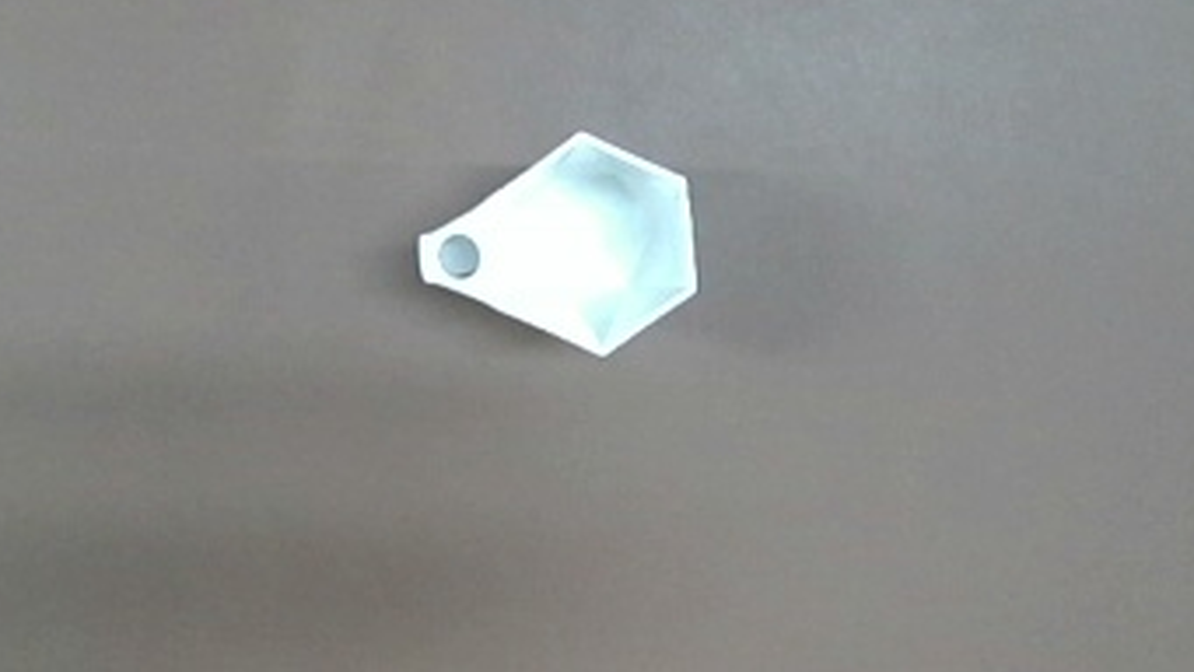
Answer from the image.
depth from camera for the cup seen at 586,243 60.5 centimeters
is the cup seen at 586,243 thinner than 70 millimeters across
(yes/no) no
